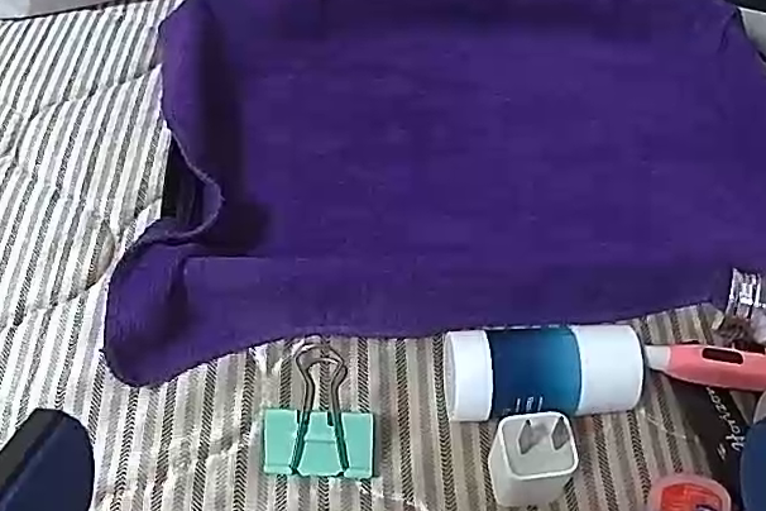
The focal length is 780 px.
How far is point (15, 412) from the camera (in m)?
0.279
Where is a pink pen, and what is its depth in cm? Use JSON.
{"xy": [735, 364], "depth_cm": 29.6}
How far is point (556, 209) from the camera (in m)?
0.376
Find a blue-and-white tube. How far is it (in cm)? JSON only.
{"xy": [545, 371], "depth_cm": 28.3}
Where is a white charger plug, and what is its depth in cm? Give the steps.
Location: (532, 459)
Edges: (488, 467), (577, 452)
Size in pixels = √((577 − 488)² + (467 − 452)²) = 90 px
True size ≈ 3.2 cm
Distance from the camera = focal length × true size / size in pixels = 780 × 3.2 / 90 = 27.7 cm
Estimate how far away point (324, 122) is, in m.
0.405
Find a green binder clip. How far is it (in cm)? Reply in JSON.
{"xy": [320, 438], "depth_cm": 27.6}
